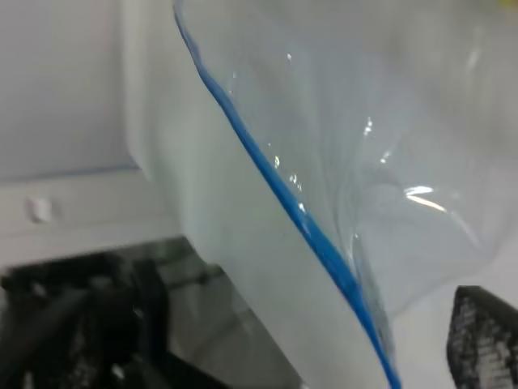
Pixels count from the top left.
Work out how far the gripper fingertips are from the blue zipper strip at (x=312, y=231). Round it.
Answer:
22 cm.
